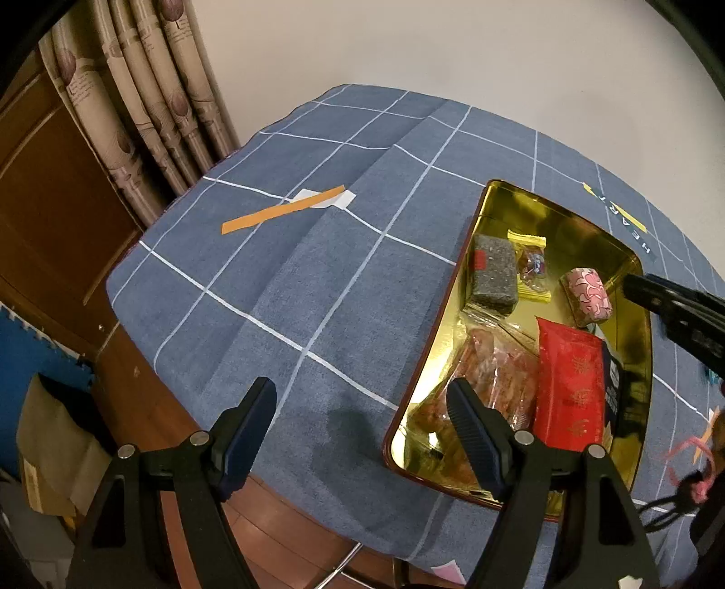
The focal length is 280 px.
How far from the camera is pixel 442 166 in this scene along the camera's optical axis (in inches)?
11.39

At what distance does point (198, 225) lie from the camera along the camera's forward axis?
269 millimetres

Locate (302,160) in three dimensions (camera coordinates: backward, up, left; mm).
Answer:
(-310, 185, 74)

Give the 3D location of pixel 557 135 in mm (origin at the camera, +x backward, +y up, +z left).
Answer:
(-326, 302, -342)

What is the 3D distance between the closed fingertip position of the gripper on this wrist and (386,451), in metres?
0.037

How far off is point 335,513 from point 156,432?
84.6 centimetres

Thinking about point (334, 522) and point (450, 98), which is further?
point (450, 98)

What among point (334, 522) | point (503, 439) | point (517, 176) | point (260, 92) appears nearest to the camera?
point (503, 439)

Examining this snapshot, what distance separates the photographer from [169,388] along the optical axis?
0.614ft

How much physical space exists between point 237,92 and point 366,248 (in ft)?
2.592

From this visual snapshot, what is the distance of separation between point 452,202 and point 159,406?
949 mm

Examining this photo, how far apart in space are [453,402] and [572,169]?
42.8cm

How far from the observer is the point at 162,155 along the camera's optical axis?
1.889 ft

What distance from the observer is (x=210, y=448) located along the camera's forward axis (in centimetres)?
6.6

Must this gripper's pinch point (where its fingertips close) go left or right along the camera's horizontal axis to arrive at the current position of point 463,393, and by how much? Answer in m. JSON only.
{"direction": "right", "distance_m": 0.037}

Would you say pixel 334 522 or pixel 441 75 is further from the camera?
pixel 441 75

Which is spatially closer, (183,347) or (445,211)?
(183,347)

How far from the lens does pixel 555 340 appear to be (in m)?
0.142

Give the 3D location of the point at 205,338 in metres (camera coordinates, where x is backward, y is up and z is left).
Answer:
(-0.204, -0.025, 0.128)

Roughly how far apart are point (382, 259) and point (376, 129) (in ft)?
0.795

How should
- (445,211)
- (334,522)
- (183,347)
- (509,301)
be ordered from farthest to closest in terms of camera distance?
(445,211), (183,347), (509,301), (334,522)

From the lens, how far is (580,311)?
18.4cm

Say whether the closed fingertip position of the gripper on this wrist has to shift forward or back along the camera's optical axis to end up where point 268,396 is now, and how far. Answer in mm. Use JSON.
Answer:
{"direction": "back", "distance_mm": 35}

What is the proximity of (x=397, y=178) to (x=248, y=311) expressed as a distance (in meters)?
0.199

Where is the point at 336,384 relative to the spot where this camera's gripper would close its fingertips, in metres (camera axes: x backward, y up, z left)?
(-0.048, -0.016, 0.016)

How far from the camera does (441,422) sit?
0.150 meters

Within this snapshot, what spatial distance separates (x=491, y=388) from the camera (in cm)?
13.9
